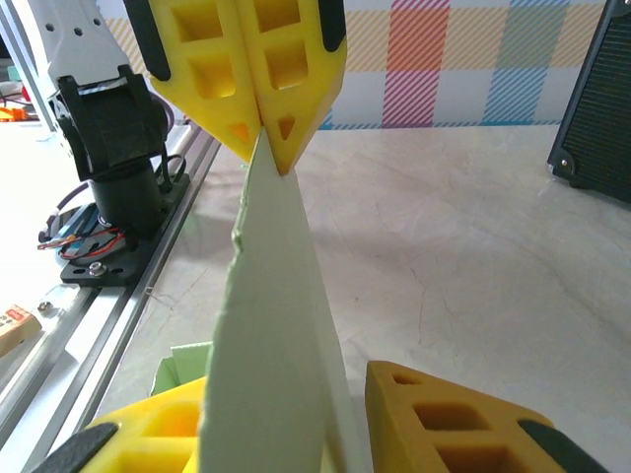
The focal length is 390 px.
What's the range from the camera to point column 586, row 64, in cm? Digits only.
38.8
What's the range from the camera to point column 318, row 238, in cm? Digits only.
38.9
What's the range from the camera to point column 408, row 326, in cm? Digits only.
29.4
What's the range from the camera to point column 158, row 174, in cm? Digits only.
45.8
